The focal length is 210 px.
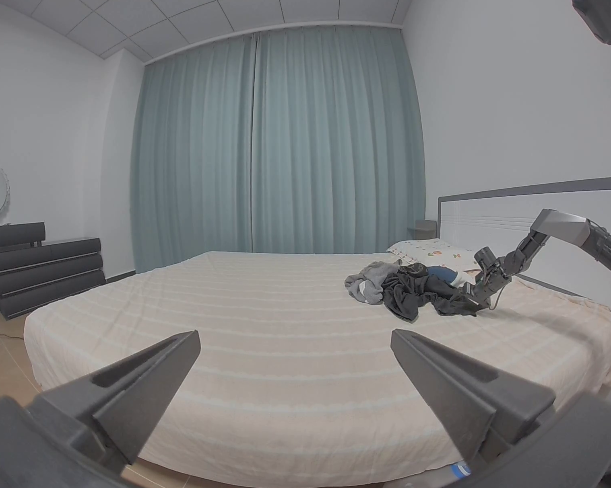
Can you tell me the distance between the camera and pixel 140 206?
2.05m

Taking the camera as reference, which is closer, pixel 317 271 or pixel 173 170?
pixel 317 271

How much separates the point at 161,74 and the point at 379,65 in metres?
2.66

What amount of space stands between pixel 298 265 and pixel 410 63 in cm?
237.4

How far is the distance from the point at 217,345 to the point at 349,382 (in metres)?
0.31

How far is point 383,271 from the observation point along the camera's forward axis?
77.1cm

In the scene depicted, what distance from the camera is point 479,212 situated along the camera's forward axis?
3.537 ft

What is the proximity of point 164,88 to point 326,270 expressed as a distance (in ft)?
9.35

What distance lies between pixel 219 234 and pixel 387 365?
1941 mm

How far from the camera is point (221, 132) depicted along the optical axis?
186.2 centimetres

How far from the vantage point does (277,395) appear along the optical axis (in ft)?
1.05

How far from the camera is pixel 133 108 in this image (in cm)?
181.9

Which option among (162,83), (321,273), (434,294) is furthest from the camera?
(162,83)

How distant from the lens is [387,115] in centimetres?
175.9

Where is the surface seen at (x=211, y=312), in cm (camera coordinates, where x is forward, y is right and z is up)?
(62.4, -30.1, -22.5)

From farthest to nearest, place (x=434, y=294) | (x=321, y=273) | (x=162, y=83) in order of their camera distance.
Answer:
1. (x=162, y=83)
2. (x=321, y=273)
3. (x=434, y=294)

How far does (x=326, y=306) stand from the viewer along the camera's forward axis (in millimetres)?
699

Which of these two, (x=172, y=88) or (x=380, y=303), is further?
(x=172, y=88)

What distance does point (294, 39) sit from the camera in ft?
5.50

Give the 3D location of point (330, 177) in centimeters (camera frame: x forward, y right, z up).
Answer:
(186.2, 23.2, 61.6)

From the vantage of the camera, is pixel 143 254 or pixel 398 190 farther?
pixel 143 254

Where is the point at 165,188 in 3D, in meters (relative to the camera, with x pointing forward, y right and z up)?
(1.991, -1.562, 0.614)

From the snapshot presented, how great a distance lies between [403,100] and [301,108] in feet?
3.44
